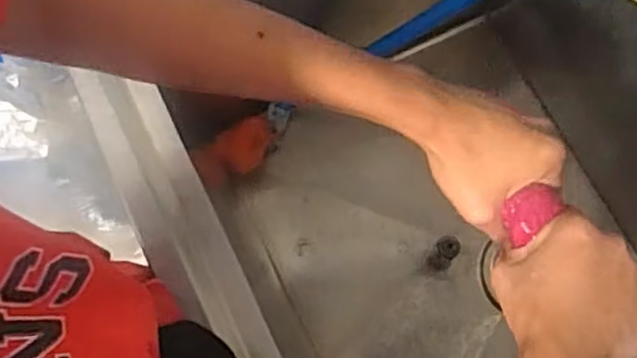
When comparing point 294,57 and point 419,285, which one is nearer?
point 294,57

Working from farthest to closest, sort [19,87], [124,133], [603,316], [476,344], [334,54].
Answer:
[476,344]
[19,87]
[124,133]
[334,54]
[603,316]

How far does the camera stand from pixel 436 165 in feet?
1.41

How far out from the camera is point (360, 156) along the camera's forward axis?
911mm

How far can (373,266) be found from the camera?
91.7 cm

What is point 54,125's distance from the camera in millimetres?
714

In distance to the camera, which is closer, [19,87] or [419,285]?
[19,87]

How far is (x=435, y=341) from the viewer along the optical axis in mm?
843

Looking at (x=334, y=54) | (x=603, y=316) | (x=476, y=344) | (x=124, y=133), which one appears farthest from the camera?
(x=476, y=344)

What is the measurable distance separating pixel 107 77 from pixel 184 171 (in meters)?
0.09

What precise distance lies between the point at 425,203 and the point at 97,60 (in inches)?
21.55

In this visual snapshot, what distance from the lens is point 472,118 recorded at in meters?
0.42

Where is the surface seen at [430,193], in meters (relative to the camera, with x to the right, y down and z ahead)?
(0.145, 0.018, 0.879)

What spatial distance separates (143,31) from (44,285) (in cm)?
14.2

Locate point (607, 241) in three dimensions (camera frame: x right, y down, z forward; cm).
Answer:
(16.9, 3.7, 39.1)

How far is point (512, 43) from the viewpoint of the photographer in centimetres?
94.2

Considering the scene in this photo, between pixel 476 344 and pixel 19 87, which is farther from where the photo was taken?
pixel 476 344

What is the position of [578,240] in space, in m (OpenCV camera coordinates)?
(0.153, 0.036, 0.394)

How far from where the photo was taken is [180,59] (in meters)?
0.40

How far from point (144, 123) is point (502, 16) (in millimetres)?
567

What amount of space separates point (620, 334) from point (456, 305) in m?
0.48

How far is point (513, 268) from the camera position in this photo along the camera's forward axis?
0.42 metres

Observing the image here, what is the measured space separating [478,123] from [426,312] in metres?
0.48
